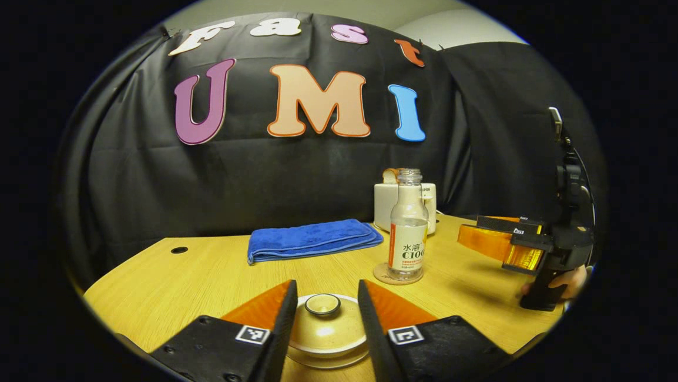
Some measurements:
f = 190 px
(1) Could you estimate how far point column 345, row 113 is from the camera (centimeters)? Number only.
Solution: 58.7
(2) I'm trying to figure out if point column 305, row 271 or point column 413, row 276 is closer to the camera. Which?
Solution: point column 413, row 276
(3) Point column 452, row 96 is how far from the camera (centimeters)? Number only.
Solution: 62.2
